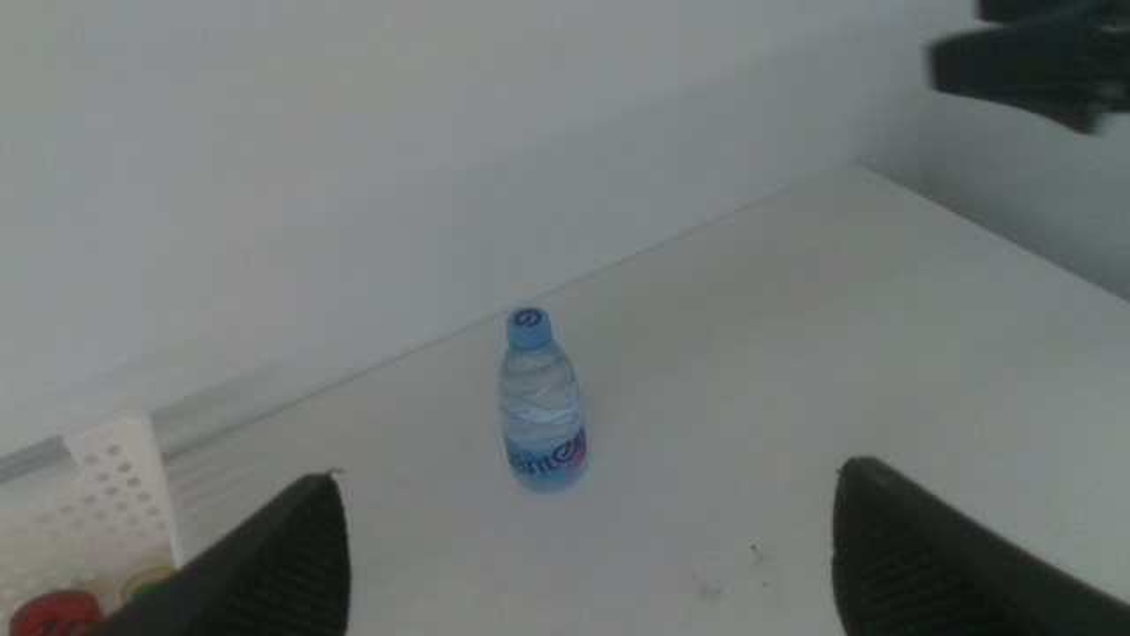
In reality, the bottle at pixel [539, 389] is 2 in wide.
